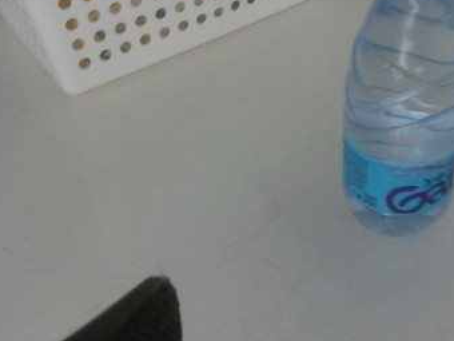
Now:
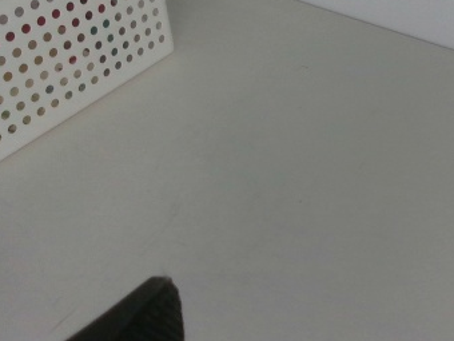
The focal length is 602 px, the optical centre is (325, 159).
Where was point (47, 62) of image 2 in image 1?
out of view
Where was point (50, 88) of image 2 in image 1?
[161, 13]
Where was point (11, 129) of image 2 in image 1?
[104, 55]
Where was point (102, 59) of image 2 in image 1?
out of view
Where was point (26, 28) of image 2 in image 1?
out of view
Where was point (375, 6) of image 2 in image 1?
out of view
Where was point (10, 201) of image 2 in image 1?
[81, 147]
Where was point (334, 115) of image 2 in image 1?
out of view
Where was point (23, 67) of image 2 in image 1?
out of view
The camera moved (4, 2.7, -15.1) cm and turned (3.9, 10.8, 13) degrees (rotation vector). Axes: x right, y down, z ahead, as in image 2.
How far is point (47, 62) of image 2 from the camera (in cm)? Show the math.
Same point in image 1: out of view, so can't triangulate
Depth ≈ 54.7 cm
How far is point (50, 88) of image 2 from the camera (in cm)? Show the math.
Same point in image 1: (161, 13)
Lens distortion: small
Without the rotation = (161, 13) rotated by (-3.9, -10.8, -13) degrees = (8, 102)
Disparity in x = 8 - 50 = -42 px
Pixels from centre = 8 - 325 = -317 px
Depth = (focal length × move right - pixels from centre × move ahead) / disparity = (602 × 4 - (-317) × (-15.1)) / (-42) = (2408 - 4786.7) / (-42) = -2378.7 / (-42) = 56.6 cm
